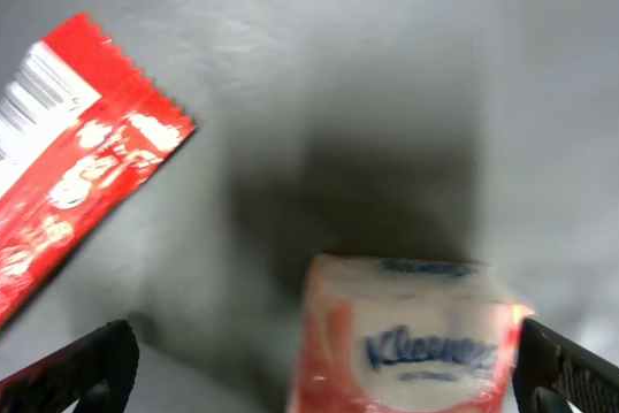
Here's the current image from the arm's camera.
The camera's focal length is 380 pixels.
Query: Move the jaws to point at the red packet at pixel (48, 173): how far each way, in meters? Round it.
Result: left: 0.06; up: 0.04
Query: sideways offset the blurred Kleenex tissue pack at pixel (417, 344) vs gripper
Measure in meters. Round it.
Result: right: 0.02
